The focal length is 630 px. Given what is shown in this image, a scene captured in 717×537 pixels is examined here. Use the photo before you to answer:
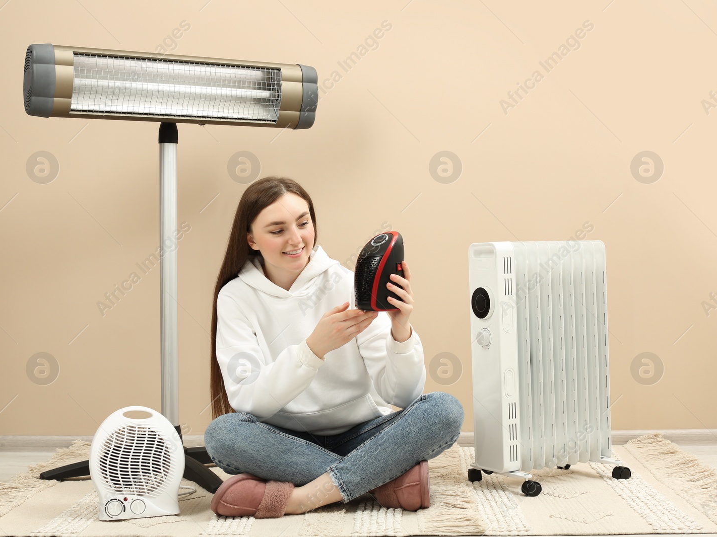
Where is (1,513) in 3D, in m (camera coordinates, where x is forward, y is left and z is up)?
(1.23, 0.70, -0.48)

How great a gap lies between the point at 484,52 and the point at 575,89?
287 mm

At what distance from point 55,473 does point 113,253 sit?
613mm

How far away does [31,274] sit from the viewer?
70.4 inches

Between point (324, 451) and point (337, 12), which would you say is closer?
point (324, 451)

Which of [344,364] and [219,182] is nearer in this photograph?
[344,364]

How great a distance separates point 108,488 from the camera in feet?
3.90

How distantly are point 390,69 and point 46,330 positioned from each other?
1237 mm

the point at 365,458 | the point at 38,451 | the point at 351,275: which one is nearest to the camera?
the point at 365,458

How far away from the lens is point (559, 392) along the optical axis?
4.66 ft

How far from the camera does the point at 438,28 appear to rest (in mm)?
1836

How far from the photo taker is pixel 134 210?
1.80 metres

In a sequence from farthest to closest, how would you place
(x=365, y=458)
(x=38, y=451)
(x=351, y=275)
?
(x=38, y=451)
(x=351, y=275)
(x=365, y=458)

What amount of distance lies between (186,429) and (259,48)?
1.11 metres

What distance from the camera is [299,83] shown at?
4.94 feet

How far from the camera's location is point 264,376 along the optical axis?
1226 mm

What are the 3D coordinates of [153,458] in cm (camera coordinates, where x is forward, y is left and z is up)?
(121, 39, -36)

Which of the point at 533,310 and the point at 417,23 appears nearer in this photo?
the point at 533,310

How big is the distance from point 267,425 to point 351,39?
1136 mm

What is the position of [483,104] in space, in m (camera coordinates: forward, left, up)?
(1.84, -0.36, 0.47)

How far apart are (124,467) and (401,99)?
122 centimetres

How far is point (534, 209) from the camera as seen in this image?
185cm

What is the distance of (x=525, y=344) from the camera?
1381 millimetres
